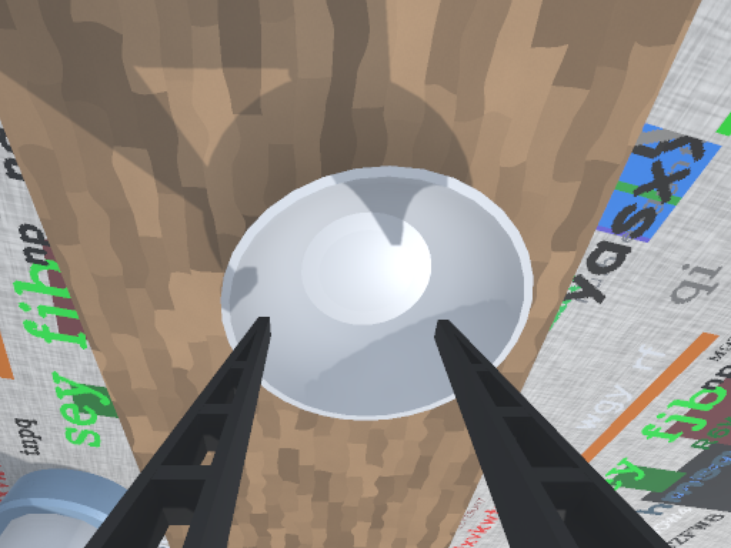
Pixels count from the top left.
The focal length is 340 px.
The scene depth at the bowl seen at (376, 288) is 15.9 centimeters.
In this image, the depth of the surface at (359, 226) is roughly 14.2 centimeters.
In terms of distance to the camera, between the surface at (237, 306) and the surface at (584, 256) the larger belongs to the surface at (584, 256).
Seen from the camera, the surface at (134, 161) lies at a depth of 12.3 centimeters.
The camera sees the surface at (202, 203) at a depth of 13.4 centimeters.
The distance from the camera to the surface at (66, 394) comes out to 18.2 centimeters.
Seen from the camera, the surface at (451, 337) lies at a depth of 11.5 centimeters.
